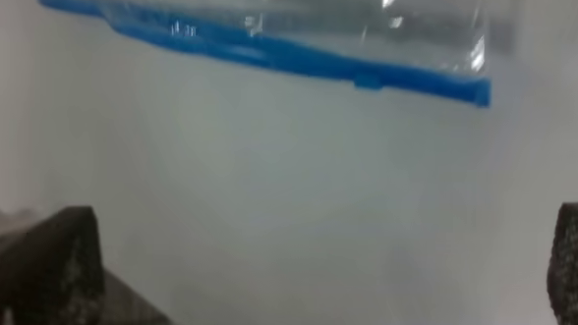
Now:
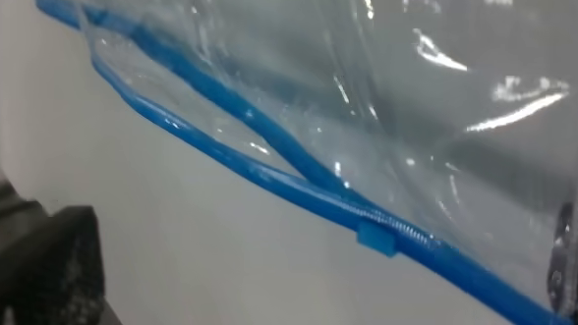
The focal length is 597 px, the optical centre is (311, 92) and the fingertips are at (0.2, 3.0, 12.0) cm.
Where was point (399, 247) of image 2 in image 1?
[383, 81]
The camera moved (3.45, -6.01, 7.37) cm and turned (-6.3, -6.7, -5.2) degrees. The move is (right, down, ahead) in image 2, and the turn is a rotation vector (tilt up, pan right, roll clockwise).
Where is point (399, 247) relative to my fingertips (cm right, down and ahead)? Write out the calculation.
Match in image 1: (383, 81)
Lens distortion: small
Without the rotation = (383, 81) rotated by (6.3, 6.7, 5.2) degrees = (460, 24)
Parallax in y = 24 - 247 = -223 px
Pixels from centre = 24 - 92 = -68 px
Depth = (focal length × move down - pixels from centre × move ahead) / parallax = (597 × (-6.01) - (-68) × 7.37) / (-223) = (-3587.97 - (-501.16)) / (-223) = -3086.81 / (-223) = 13.8 cm
Right of the camera = (x - centre x) × depth / focal length = (399 - 311) × 13.8 / 597 = 2.0 cm
Down from the camera = (y - centre y) × depth / focal length = (247 - 92) × 13.8 / 597 = 3.6 cm
Offset = (right, down, depth) - fingertips = (2.0, 3.6, 13.8) - (0.2, 3.0, 12.0) = (1.8, 0.6, 1.8) cm
Between the fingers? maybe
